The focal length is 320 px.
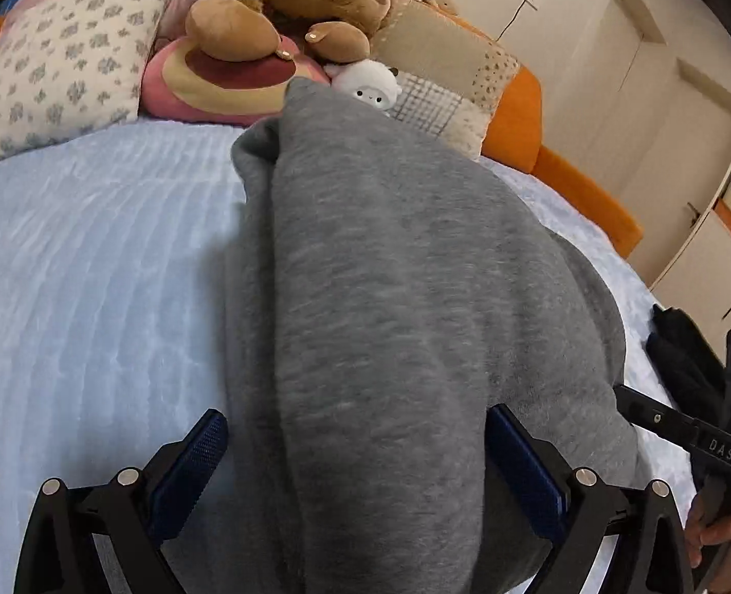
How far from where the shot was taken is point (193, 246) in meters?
0.205

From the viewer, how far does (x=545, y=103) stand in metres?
1.129

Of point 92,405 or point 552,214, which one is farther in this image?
point 552,214

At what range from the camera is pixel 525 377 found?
114 mm

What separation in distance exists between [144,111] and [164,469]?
1.891 ft

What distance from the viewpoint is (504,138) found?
80.2 cm

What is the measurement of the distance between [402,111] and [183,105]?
0.416 m

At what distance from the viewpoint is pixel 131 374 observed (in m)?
0.126

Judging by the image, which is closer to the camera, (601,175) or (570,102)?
(570,102)

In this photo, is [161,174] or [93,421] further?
[161,174]

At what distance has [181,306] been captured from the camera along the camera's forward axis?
0.542ft

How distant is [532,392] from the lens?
4.44 inches

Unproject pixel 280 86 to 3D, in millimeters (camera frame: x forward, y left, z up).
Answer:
(417, 132, 344)

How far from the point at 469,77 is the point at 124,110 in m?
0.663

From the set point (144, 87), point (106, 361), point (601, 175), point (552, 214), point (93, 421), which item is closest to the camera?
point (93, 421)

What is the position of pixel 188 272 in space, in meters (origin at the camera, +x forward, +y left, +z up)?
(0.185, 0.116, 0.018)

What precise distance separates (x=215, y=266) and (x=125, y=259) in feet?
0.234

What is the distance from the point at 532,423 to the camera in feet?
0.357

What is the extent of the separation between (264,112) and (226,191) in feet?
0.801

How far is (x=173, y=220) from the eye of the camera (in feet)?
0.727

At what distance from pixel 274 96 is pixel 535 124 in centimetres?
85.2

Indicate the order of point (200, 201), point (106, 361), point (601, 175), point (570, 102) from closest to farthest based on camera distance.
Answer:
1. point (106, 361)
2. point (200, 201)
3. point (570, 102)
4. point (601, 175)

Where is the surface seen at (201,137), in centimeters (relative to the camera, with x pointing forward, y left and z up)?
(39.1, 24.4, 24.9)
